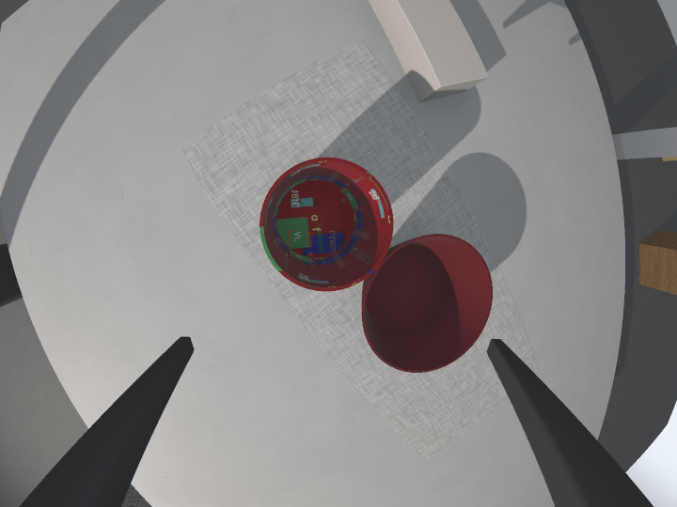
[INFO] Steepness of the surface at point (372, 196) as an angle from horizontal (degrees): 89
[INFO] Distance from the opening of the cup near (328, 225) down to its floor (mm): 103
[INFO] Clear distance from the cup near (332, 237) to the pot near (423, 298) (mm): 13
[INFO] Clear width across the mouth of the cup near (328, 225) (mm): 83
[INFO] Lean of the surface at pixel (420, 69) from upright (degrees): 0
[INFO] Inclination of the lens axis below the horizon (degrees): 78
